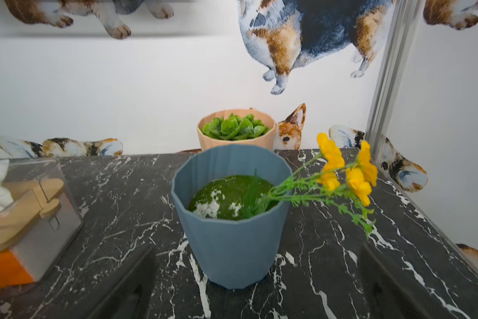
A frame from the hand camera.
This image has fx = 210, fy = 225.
- How far into the scene is the blue pot at (231, 226), counting from the camera (centimeters)? Answer in JSON.
- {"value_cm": 18.6}
- The gripper must shift which way to line up with the blue pot at (231, 226), left or right? Answer in JSON.
- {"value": "left"}
